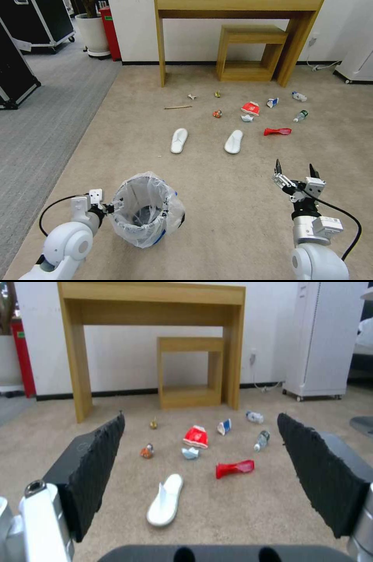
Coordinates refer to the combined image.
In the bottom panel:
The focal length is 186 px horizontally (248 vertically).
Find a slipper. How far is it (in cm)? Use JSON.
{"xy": [166, 500], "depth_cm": 73.7}
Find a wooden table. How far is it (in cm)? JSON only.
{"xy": [151, 313], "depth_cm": 168.1}
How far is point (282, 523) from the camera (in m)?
0.697
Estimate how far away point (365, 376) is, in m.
2.644
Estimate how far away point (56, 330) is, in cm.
177.4
